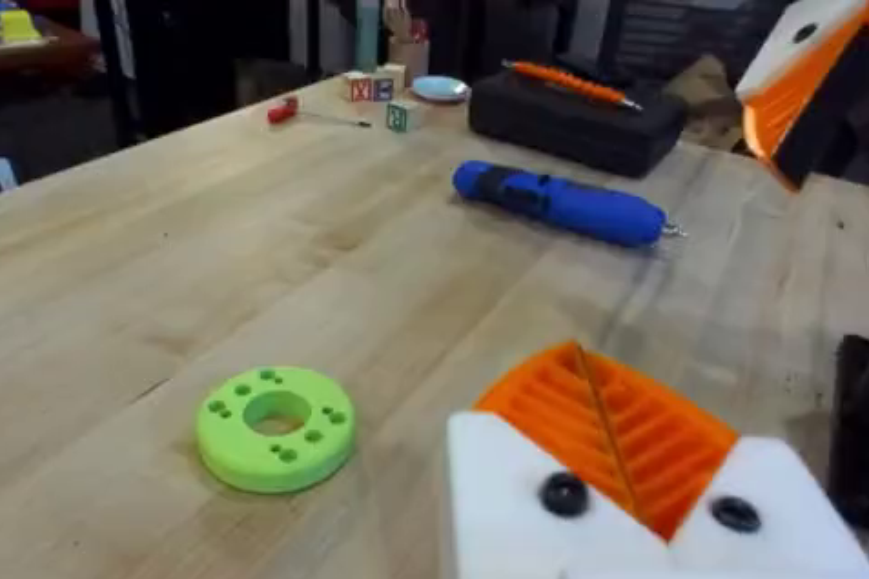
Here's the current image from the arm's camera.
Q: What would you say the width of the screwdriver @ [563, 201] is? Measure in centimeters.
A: Best guess: 4.6 cm.
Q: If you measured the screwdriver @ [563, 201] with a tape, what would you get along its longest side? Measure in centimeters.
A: My estimate is 20.8 cm.
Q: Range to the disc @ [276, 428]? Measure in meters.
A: 0.394 m, roughly.
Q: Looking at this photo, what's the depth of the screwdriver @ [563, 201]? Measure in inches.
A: Approximately 24.4 in.
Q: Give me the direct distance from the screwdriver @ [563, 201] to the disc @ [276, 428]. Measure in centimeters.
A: Estimated: 36.3 cm.
